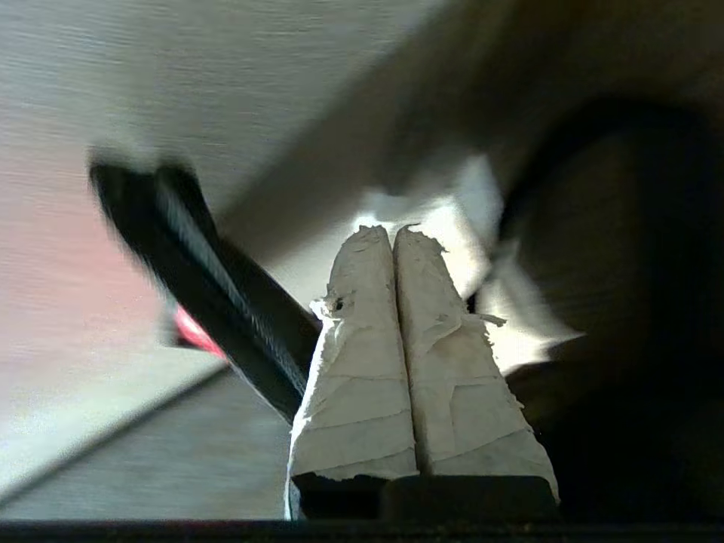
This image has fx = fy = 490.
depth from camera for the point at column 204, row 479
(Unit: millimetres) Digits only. 737
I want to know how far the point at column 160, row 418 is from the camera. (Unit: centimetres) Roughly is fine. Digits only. 75
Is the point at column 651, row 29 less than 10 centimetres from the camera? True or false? False
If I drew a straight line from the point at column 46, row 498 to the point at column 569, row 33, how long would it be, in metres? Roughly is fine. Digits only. 0.89
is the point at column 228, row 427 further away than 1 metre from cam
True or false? False
